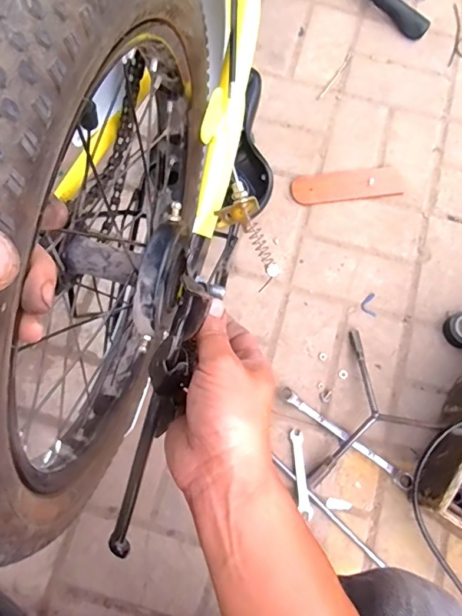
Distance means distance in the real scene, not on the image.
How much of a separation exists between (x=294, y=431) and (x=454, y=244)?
413mm

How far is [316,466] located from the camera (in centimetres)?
64.5

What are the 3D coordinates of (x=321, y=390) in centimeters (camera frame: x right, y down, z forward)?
(13.6, 12.4, 68.3)

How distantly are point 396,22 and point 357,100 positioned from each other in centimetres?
19.6

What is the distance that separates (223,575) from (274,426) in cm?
42.7

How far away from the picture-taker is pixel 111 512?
2.059 feet

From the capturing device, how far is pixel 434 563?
0.616m

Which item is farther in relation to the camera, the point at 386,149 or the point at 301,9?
the point at 301,9

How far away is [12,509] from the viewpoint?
214 mm

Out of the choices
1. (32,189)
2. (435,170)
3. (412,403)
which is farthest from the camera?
(435,170)

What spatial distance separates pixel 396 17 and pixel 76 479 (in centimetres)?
95.5

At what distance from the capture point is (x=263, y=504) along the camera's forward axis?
0.799ft

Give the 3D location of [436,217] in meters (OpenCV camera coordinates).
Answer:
(0.347, -0.153, 0.768)

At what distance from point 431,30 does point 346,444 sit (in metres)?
0.798

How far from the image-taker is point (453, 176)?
78.8 cm

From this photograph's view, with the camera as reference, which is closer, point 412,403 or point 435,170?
point 412,403

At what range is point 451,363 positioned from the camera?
70.3cm

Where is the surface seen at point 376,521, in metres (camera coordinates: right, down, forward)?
(0.205, 0.300, 0.637)

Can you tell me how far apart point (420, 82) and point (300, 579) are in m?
0.894

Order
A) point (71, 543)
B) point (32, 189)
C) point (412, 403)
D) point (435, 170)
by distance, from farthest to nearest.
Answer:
point (435, 170) → point (412, 403) → point (71, 543) → point (32, 189)

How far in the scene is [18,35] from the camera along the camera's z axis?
150 mm

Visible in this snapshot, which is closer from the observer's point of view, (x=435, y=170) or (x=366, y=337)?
(x=366, y=337)

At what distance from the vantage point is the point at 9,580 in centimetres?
60.5
